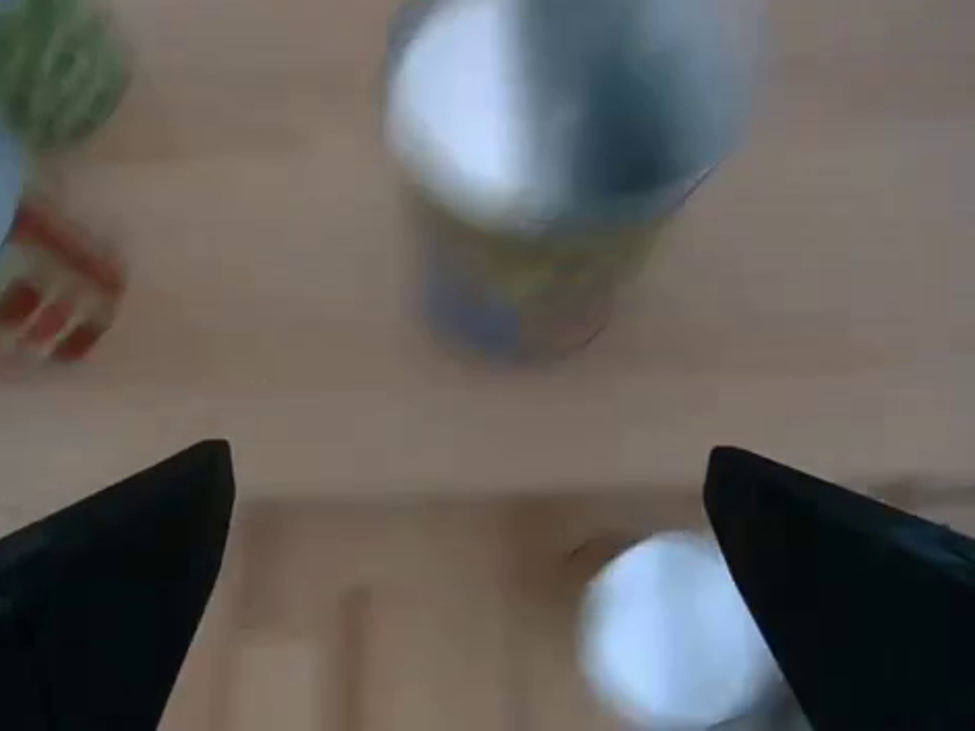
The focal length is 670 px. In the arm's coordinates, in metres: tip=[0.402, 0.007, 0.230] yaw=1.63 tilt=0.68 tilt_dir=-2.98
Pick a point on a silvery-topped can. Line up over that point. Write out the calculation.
Silvery-topped can: at (570, 90)
Going straight down, the gripper lands at: (485, 557)
Offset right in the picture ~ 0.017 m
Offset up in the picture ~ 0.070 m
Picture right, in the arm's axes = (cos(yaw), sin(yaw)) = (cos(1.63), sin(1.63)) = (-0.059, 0.998)
Picture up, in the arm's axes = (-sin(yaw), cos(yaw)) = (-0.998, -0.059)
Move = offset right * picture right + offset up * picture up = 0.017 * (-0.059, 0.998) + 0.070 * (-0.998, -0.059) = (-0.071, 0.013) m
Target = tip + move = (0.402, 0.007) + (-0.071, 0.013) = (0.331, 0.020) m
Length of the move = sqrt((-0.071)**2 + 0.013**2) = 0.072 m
Lined up already (within 0.02 m)? 0.072 >= 0.02, so no
